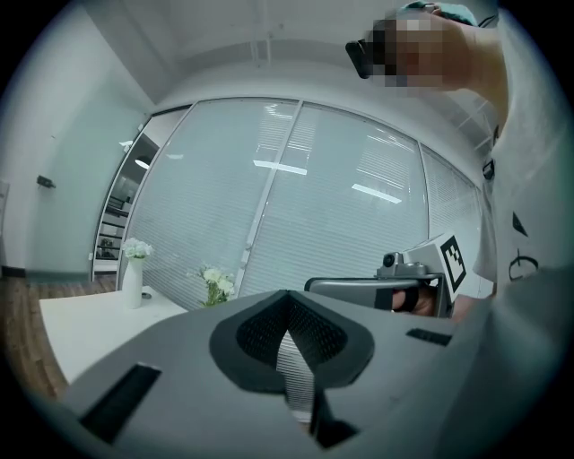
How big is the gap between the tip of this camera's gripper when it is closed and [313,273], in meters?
0.578

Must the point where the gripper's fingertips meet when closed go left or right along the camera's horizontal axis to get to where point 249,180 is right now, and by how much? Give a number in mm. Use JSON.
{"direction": "left", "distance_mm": 228}

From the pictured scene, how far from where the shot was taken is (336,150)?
0.784 m

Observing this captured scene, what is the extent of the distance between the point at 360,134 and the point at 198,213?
4.084 ft

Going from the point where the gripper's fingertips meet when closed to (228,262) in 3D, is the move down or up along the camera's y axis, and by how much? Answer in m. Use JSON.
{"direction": "down", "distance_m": 0.125}

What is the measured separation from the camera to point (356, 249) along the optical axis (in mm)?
664

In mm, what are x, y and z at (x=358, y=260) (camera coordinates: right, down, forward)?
(372, 170, 653)

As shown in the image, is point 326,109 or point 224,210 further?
point 326,109

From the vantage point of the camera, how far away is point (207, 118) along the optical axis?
88.3 centimetres

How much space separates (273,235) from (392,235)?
681 mm

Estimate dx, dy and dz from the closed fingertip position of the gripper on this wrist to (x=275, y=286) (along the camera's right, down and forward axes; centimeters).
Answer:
(-6.6, 23.6, 52.8)

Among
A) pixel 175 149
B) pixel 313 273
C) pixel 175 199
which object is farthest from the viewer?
pixel 175 149

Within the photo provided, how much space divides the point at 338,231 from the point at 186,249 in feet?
2.837

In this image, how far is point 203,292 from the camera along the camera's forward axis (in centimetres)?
62.5

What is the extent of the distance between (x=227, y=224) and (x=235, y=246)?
133 mm

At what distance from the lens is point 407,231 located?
0.674 meters

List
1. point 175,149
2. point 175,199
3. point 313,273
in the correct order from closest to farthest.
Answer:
1. point 313,273
2. point 175,199
3. point 175,149

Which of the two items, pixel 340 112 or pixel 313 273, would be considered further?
pixel 340 112

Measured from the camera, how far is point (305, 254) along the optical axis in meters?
0.666

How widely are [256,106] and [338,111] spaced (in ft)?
2.225

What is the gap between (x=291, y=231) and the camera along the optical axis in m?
0.689

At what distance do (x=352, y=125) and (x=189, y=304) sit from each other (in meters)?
1.630

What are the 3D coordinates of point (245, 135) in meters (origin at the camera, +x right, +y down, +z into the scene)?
(-0.297, -0.651, 0.820)

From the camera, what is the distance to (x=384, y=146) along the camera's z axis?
31.28 inches

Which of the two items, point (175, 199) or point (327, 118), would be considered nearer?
point (175, 199)

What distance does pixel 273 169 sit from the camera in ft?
2.478

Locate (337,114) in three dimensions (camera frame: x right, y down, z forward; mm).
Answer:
(403, -918, 859)
